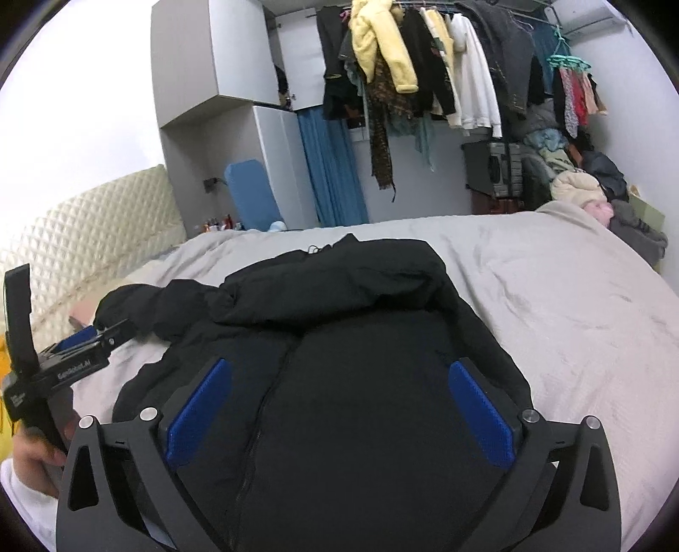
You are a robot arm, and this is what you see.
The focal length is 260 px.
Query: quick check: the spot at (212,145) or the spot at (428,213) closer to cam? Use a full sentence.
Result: When the spot at (212,145) and the spot at (428,213) are compared by distance to the camera, the closer is the spot at (212,145).
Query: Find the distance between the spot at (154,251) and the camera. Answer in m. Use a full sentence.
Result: Relative to the camera, the spot at (154,251) sits at a depth of 1.07 m.
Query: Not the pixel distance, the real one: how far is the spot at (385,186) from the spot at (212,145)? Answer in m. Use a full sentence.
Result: Between the spot at (385,186) and the spot at (212,145), the distance is 1.17 m.
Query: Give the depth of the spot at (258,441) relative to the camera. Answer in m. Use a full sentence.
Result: The estimated depth of the spot at (258,441) from the camera is 0.21 m.
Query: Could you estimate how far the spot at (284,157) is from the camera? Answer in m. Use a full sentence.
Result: From where the picture was taken, the spot at (284,157) is about 1.65 m away.
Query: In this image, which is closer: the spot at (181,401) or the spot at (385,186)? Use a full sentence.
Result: Measured from the camera, the closer of the spot at (181,401) and the spot at (385,186) is the spot at (181,401).
